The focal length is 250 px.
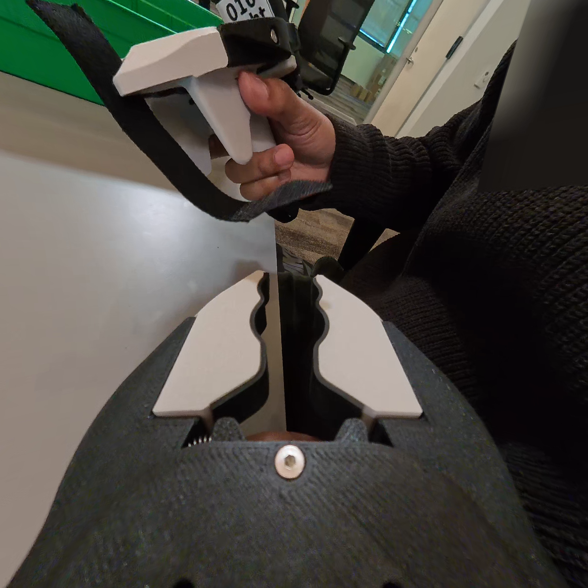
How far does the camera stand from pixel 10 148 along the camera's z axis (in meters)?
0.216

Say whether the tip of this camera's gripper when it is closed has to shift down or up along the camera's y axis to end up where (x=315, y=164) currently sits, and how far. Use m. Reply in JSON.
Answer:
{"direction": "up", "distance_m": 0.111}

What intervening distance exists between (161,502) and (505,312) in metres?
0.176

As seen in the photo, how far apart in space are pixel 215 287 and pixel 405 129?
328.0cm

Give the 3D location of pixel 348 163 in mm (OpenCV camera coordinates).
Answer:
(54, -130, 245)

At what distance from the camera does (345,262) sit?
0.454m

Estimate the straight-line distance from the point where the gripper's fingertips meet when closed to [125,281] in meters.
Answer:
0.136

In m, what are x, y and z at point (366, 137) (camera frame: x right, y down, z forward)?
(0.074, -0.159, 0.252)

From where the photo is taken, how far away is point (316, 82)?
2011 millimetres

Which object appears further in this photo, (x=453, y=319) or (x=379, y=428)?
(x=453, y=319)

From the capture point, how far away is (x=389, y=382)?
7.1 cm

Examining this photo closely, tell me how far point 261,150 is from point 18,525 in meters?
0.243

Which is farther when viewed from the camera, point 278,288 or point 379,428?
point 278,288

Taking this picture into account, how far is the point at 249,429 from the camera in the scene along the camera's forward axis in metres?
0.166

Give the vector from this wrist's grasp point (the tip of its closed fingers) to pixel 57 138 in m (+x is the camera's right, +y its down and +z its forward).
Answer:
(-0.233, -0.146, 0.101)

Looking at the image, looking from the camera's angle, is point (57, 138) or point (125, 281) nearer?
point (125, 281)

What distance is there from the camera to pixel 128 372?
15.6 centimetres

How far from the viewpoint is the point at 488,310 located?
153 millimetres

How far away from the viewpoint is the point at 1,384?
5.13 inches

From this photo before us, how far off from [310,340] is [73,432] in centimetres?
17.0

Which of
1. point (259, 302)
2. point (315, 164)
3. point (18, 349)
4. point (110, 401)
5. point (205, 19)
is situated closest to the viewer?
point (110, 401)

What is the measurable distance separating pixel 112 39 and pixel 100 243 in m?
0.232

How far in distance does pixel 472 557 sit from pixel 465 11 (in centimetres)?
379.2

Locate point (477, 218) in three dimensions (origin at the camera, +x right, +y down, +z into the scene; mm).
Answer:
(124, -51, 166)

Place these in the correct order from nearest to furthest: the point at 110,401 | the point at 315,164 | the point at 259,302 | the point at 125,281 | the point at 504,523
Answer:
the point at 504,523, the point at 110,401, the point at 259,302, the point at 125,281, the point at 315,164

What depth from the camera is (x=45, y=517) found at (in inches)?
4.40

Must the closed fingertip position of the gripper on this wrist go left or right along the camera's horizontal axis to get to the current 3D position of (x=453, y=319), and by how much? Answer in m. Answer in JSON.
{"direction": "right", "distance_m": 0.116}
